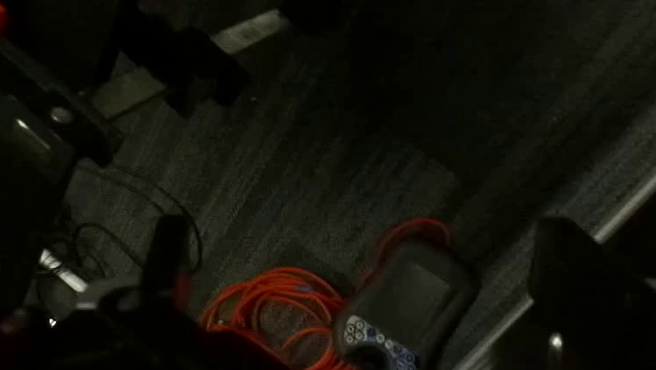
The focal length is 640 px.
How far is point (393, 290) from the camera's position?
121.7 centimetres

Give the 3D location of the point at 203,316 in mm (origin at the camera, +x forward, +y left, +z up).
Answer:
(1444, 282, -296)

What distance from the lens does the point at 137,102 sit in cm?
27.6

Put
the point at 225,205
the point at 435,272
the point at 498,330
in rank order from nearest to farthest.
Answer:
the point at 498,330 → the point at 435,272 → the point at 225,205

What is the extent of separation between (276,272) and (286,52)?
465 mm

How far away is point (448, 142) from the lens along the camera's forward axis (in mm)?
1124

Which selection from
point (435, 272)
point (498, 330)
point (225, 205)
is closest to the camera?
point (498, 330)

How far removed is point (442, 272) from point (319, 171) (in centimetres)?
28.4

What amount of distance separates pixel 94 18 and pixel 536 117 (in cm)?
91.8

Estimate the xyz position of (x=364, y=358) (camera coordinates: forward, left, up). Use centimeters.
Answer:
(126.3, -6.6, -32.8)

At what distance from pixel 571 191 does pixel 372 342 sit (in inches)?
17.62

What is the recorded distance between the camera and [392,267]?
1206mm

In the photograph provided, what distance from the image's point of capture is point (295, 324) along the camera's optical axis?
4.475 ft

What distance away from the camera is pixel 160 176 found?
4.399ft

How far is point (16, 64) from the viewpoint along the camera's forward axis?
0.236 meters

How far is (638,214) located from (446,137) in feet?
1.060

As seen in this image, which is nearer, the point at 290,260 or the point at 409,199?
the point at 409,199

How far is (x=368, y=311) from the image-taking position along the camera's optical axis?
1247 millimetres

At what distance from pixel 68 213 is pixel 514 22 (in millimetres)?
1057

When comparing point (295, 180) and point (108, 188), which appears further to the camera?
point (108, 188)

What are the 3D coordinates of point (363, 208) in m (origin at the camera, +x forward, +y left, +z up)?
(1.230, -0.063, -0.043)

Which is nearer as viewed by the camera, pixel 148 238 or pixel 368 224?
pixel 368 224

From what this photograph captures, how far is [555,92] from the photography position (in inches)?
40.86
